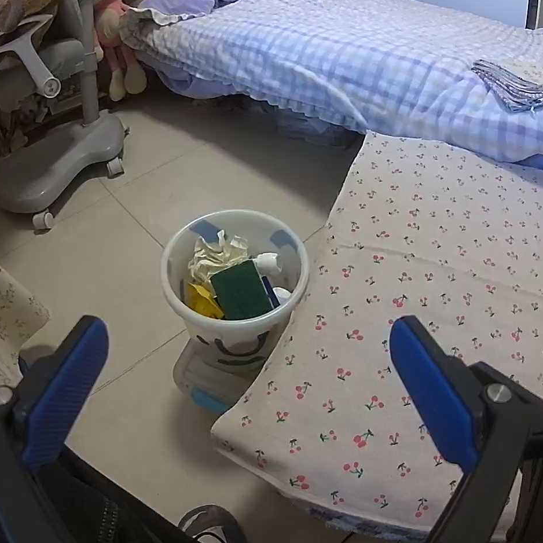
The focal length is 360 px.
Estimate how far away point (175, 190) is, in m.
1.084
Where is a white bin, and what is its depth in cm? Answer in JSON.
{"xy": [234, 345], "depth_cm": 43.2}
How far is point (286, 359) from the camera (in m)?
0.331
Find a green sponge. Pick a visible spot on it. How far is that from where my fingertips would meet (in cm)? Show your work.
Where the fingertips would meet: at (247, 315), depth ≈ 13.1 cm
Green sponge: at (241, 293), depth ≈ 43.2 cm
Forward = object depth - fingertip depth = 43.2 - 13.1 = 30.1 cm
Right of the fingertips ≈ -0.8 cm
Down from the fingertips ≈ 5.2 cm
Straight-line distance = sqrt(forward^2 + right^2 + down^2) = sqrt(30.1^2 + (-0.8)^2 + 5.2^2) = 30.6 cm
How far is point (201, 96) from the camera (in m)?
1.277
